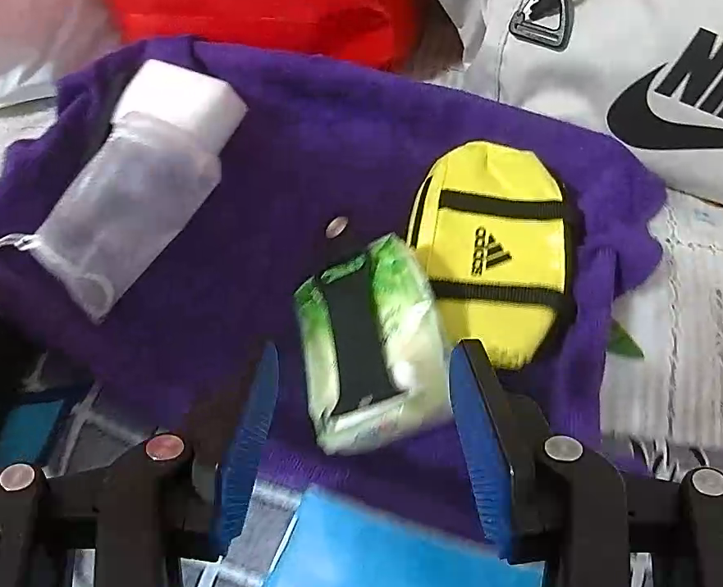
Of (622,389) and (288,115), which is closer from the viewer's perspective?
(622,389)

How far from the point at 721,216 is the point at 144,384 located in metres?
0.328

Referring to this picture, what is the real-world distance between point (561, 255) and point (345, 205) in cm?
11.4

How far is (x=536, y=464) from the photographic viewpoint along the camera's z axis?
0.078m

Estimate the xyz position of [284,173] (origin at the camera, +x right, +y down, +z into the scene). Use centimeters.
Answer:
(-4.3, -6.7, 27.5)

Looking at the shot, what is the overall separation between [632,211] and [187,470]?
0.726ft

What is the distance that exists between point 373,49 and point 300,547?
0.271 metres

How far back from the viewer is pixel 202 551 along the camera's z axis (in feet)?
0.227

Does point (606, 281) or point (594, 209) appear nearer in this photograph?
point (606, 281)

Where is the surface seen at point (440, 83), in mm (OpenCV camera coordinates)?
(54, -140, 316)

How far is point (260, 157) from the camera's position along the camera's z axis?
28.1 cm

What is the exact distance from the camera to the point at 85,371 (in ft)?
0.733

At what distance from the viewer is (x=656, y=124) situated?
219mm

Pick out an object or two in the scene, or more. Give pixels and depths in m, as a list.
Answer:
- purple towel (287, 174): 0.274 m
- squashy tissue pack (369, 354): 0.188 m

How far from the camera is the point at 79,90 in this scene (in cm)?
28.1

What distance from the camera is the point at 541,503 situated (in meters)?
0.073

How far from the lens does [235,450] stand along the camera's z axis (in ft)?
0.270

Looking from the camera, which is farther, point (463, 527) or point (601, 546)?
point (463, 527)
